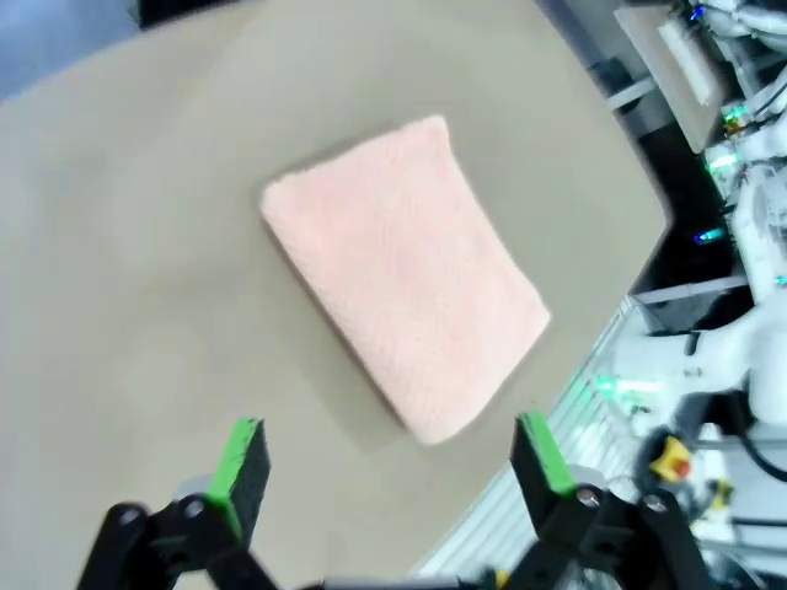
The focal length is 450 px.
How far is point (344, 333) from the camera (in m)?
0.361
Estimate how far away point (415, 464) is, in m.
0.407
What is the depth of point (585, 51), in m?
1.959
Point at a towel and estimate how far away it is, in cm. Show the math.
Location: (384, 228)
Edges: (345, 152), (483, 407)
Apparent size = sqrt((483 - 345)^2 + (407 - 152)^2) = 290 px
Actual size ≈ 25.4 cm
Depth = focal length * actual size / apparent size = 450 * 25.4 / 290 = 39.4 cm
